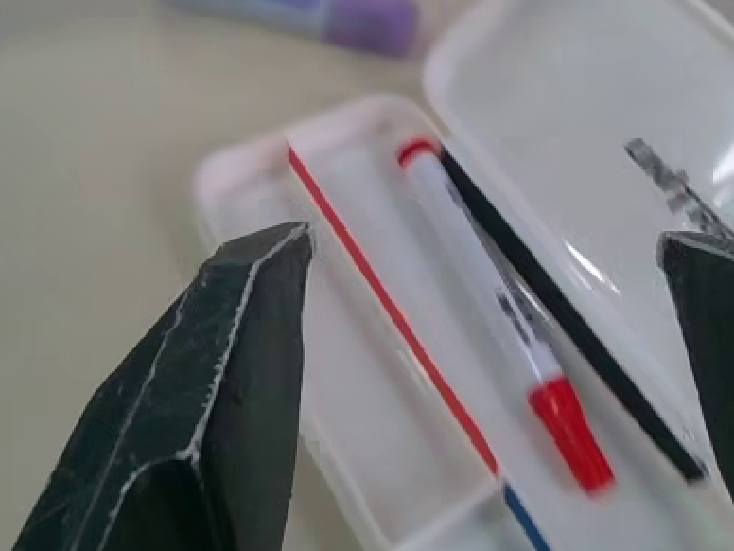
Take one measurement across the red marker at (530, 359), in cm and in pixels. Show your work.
Physical size ≈ 12.6 cm
Opposite edges: (409, 142), (602, 488)
Size in pixels = √((602 − 409)² + (488 − 142)²) = 396 px
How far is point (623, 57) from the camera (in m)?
0.24
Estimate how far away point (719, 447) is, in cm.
8.9
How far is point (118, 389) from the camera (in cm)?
6.5
